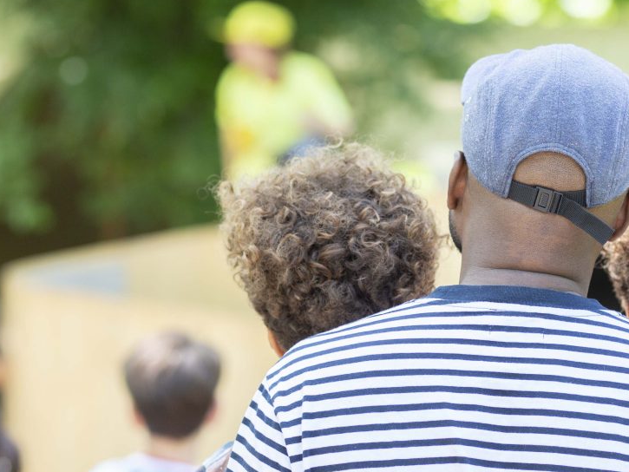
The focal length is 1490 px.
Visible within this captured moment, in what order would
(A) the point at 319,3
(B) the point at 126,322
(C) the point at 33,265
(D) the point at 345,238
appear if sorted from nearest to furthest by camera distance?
(D) the point at 345,238 → (B) the point at 126,322 → (C) the point at 33,265 → (A) the point at 319,3

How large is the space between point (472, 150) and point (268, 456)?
447mm

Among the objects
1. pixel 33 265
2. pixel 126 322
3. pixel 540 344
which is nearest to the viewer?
pixel 540 344

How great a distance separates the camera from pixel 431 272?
225 centimetres

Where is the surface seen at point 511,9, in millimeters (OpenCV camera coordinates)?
(2349, -2710, 17762)

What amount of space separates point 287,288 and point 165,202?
348 inches

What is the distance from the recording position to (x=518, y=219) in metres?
1.81

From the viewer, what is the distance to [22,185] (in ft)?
35.5

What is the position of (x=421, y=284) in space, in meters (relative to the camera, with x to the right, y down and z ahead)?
(0.16, 0.07, 2.25)

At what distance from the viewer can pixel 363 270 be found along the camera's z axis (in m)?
2.20

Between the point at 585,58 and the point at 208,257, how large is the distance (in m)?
6.64

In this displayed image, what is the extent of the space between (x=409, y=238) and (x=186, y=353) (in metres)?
1.41

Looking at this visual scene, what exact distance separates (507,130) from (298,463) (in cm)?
47

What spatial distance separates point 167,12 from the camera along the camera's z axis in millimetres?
10805

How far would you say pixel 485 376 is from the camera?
1.70 metres

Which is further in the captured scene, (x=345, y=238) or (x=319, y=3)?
(x=319, y=3)

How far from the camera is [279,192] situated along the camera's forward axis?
2.25m

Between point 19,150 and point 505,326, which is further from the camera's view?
point 19,150

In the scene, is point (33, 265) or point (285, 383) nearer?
point (285, 383)

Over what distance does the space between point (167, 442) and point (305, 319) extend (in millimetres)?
1366

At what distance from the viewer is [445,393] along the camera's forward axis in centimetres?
170

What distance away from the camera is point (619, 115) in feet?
5.92

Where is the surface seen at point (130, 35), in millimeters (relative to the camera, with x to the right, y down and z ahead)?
(-1299, -1428, 10889)
